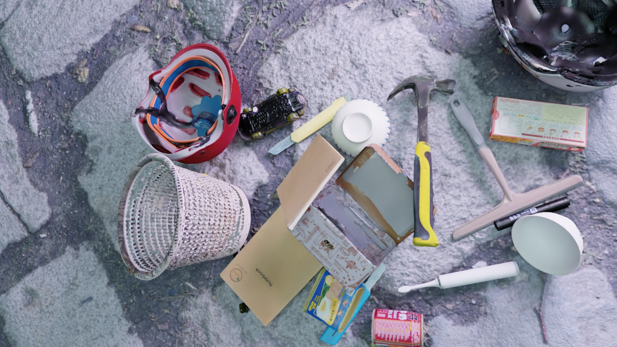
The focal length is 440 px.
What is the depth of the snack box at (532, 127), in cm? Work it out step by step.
Opposite edges: (491, 118), (587, 129)
Actual size ≈ 17.2 cm
Size in pixels = √((587 − 491)² + (129 − 118)²) = 97 px
Distance from the camera = focal length × actual size ÷ size in pixels = 440 × 17.2 ÷ 97 = 78.0 cm
